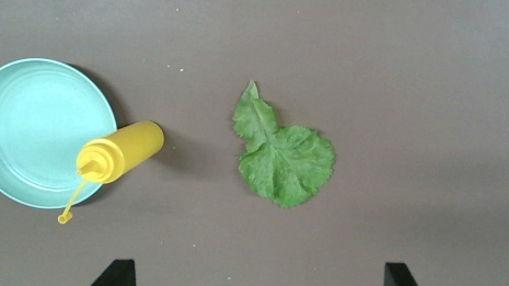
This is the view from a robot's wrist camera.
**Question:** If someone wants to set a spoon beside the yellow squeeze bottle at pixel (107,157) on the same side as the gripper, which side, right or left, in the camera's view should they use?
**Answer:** right

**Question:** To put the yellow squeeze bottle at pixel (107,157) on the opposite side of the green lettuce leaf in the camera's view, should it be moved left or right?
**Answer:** right

